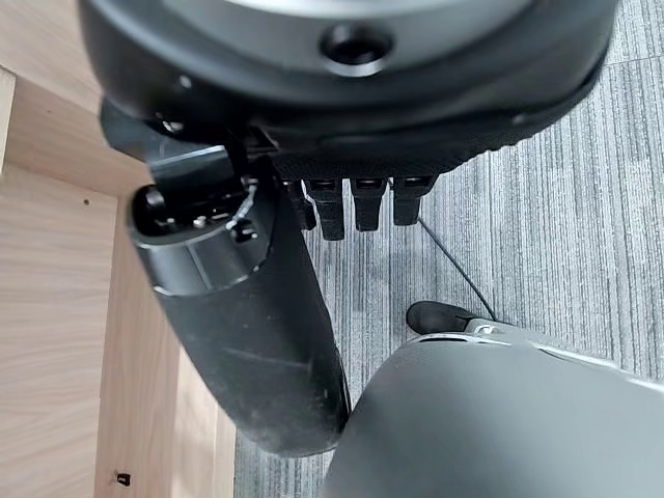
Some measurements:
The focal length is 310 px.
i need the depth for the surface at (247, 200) 0.065m
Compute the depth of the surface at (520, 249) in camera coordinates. 0.575m
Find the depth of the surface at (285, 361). 0.087m
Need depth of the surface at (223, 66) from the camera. 0.047m
